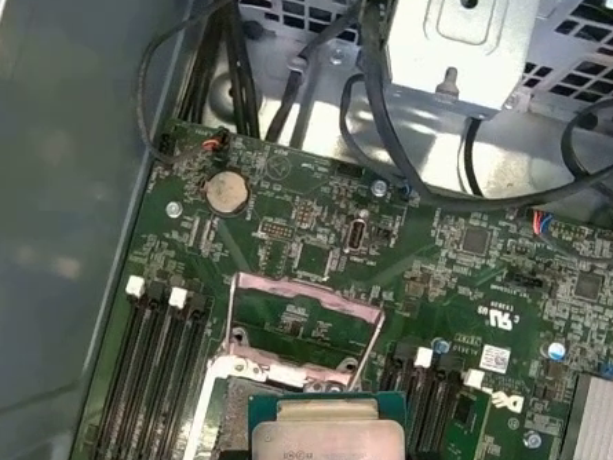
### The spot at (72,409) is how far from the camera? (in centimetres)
Maybe 24.7 cm.

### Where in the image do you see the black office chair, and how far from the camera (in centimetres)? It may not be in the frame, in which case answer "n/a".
n/a

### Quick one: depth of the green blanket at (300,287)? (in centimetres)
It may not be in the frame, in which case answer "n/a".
n/a

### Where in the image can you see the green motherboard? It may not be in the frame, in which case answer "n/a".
(524,336)

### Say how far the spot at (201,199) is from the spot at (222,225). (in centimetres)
About 1.6 cm, straight-line.

